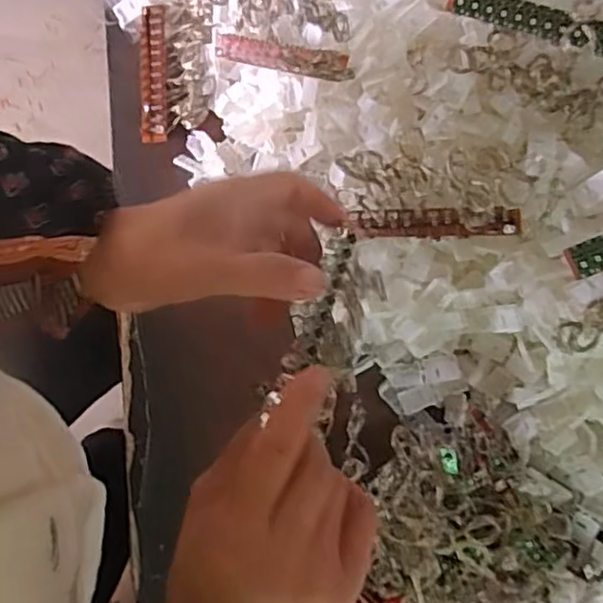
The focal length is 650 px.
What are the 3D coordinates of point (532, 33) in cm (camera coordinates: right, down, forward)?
(15.8, -18.4, 42.6)

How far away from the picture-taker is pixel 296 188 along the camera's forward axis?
0.36 meters

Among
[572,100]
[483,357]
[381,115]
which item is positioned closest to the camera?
[572,100]

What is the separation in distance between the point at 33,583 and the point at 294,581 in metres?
0.11

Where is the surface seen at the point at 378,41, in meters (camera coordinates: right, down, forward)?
(0.058, -0.194, 0.461)

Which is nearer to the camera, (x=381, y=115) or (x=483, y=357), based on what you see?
(x=381, y=115)

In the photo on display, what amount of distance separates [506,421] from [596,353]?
10.5 centimetres

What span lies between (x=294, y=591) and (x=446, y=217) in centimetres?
27.7

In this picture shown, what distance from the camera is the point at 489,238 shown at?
474 mm

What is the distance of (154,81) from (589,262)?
0.39 m

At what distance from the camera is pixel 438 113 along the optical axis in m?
0.45

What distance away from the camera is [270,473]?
0.953 feet

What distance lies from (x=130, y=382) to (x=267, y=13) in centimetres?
32.8

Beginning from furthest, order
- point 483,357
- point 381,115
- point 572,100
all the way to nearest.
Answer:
point 483,357, point 381,115, point 572,100

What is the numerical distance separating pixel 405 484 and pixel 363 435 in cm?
8.7

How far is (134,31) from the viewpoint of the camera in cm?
57.2

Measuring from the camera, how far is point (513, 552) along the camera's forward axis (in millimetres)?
494

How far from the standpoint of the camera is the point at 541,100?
44.1 cm

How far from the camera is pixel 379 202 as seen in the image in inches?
18.77

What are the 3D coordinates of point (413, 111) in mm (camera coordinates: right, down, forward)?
(84, -144, 471)

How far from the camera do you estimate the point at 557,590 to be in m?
0.54
